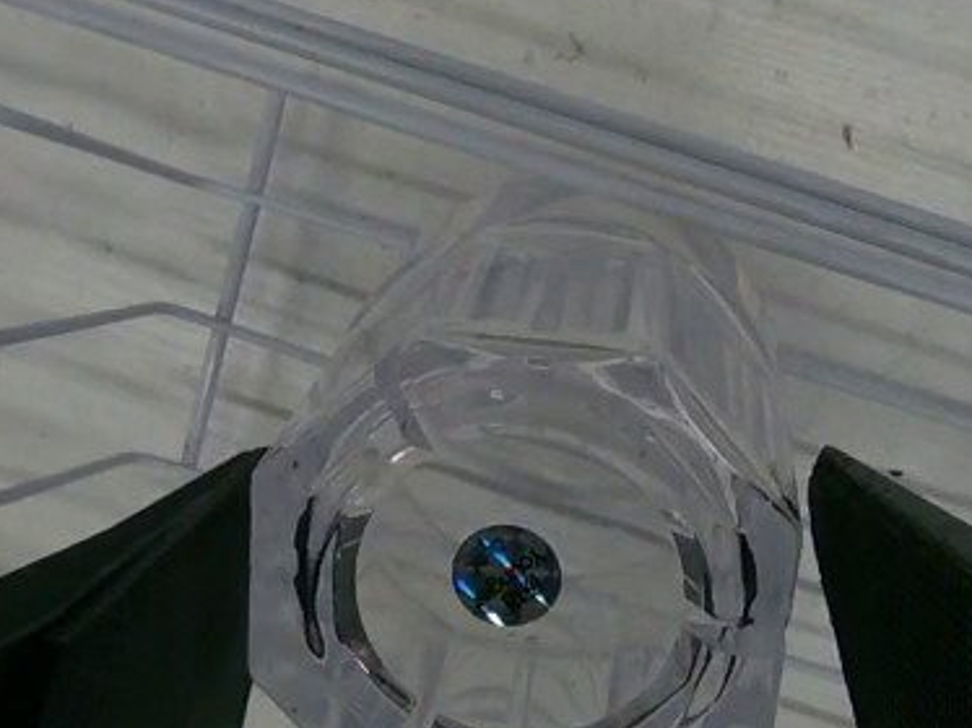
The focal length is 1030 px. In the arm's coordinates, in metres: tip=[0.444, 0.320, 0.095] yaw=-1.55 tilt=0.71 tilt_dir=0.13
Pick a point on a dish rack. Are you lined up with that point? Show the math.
Dish rack: at (55, 201)
Going straight down, the gripper lands at: (538, 438)
Error right in the image ≈ -0.116 m
Error up in the image ≈ 0.028 m
Image right, in the arm's axes = (cos(yaw), sin(yaw)) = (cos(-1.55), sin(-1.55)) = (0.021, -1.000)
Image up, in the arm's axes = (-sin(yaw), cos(yaw)) = (1.000, 0.021)
Move = error right * image right + error up * image up = -0.116 * (0.021, -1.000) + 0.028 * (1.000, 0.021) = (0.026, 0.117) m
Target = tip + move = (0.444, 0.320) + (0.026, 0.117) = (0.470, 0.437) m
Length of the move = sqrt(0.026^2 + 0.117^2) = 0.120 m
Lined up (within 0.02 m)? 0.120 >= 0.02, so no
